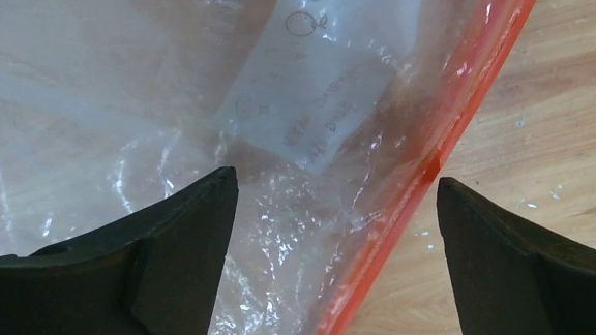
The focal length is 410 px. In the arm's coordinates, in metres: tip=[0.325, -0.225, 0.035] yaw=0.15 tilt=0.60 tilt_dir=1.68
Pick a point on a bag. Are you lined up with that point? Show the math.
Bag: at (308, 35)
Going straight down, the gripper lands at: (335, 162)
Gap right in the picture ~ -0.010 m
Gap up in the picture ~ 0.051 m
Picture right, in the arm's axes = (cos(yaw), sin(yaw)) = (cos(0.15), sin(0.15)) = (0.989, 0.149)
Picture up, in the arm's axes = (-sin(yaw), cos(yaw)) = (-0.149, 0.989)
Move = gap right * picture right + gap up * picture up = -0.010 * (0.989, 0.149) + 0.051 * (-0.149, 0.989) = (-0.017, 0.049) m
Goal = tip + move = (0.325, -0.225) + (-0.017, 0.049) = (0.308, -0.176) m
Length of the move = sqrt((-0.017)**2 + 0.049**2) = 0.052 m
Lined up (within 0.02 m)? 0.052 >= 0.02, so no
